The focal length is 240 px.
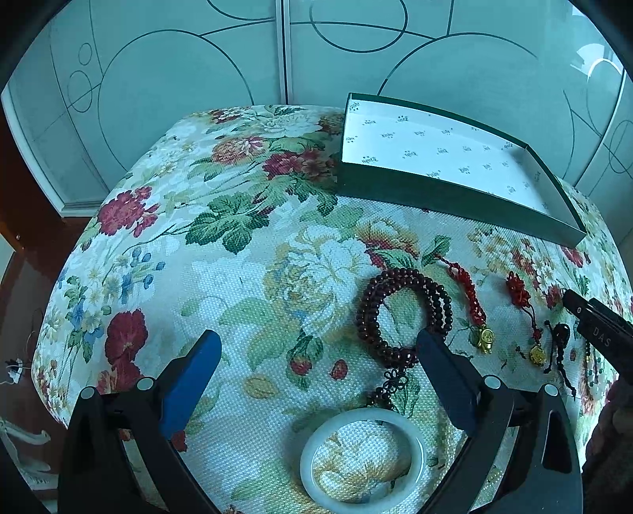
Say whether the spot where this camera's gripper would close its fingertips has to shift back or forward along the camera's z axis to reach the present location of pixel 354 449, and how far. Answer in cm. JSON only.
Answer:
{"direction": "back", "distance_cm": 2.6}

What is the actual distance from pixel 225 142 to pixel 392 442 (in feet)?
1.125

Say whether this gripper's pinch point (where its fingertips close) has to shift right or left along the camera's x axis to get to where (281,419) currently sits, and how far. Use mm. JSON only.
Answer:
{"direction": "left", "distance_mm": 21}

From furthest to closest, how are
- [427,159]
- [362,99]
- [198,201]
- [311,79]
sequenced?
[311,79]
[362,99]
[427,159]
[198,201]

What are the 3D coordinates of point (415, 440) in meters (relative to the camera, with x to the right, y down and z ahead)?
(0.056, 0.101, 0.104)

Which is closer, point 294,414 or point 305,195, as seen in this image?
point 294,414

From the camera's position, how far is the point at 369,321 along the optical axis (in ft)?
0.453

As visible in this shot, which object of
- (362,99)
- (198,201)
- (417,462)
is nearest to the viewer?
(417,462)

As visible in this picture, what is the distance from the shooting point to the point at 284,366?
13.2cm

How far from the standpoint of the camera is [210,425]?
109 millimetres

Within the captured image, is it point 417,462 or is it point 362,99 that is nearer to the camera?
point 417,462

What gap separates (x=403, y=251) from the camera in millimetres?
177

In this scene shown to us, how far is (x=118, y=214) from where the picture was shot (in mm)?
204

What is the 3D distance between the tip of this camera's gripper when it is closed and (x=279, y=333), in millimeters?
28

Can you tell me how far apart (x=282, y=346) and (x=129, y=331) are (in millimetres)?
122

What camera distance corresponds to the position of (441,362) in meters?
0.084

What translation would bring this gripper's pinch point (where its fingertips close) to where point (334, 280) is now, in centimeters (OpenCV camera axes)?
(1.0, -2.4, 3.3)

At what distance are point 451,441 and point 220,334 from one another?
16.2 cm

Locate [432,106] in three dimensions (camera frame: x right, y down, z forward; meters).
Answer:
(0.199, -0.278, 0.325)

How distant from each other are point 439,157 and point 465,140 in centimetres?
10.5

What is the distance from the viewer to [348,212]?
7.78 inches

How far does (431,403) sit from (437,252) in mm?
114

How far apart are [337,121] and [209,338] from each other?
1.040 ft

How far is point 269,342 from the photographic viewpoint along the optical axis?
140mm

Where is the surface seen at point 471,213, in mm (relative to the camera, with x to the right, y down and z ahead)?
(143, -48, 192)

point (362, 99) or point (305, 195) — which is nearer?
point (305, 195)

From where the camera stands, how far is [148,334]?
13.8cm
